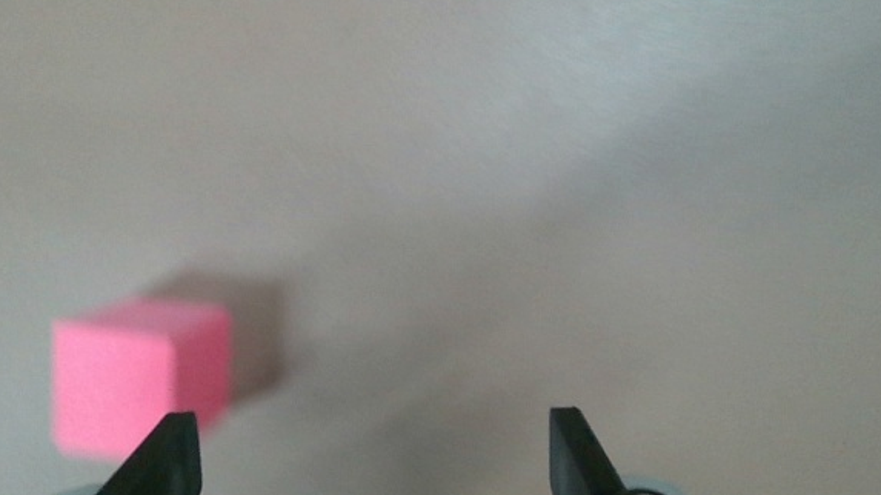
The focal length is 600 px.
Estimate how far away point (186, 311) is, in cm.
31.3
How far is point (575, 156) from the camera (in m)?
0.294
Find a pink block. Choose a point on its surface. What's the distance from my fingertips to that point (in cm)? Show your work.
Where the fingertips would meet: at (376, 417), depth ≈ 16.4 cm
Pink block: at (137, 360), depth ≈ 27.0 cm
Ahead = object depth − fingertip depth = 27.0 − 16.4 = 10.6 cm
Right of the fingertips ≈ -11.6 cm
Down from the fingertips ≈ 1.3 cm
Straight-line distance = √(ahead² + right² + down²) = √(10.6² + (-11.6)² + 1.3²) = 15.8 cm
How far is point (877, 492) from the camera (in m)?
0.287
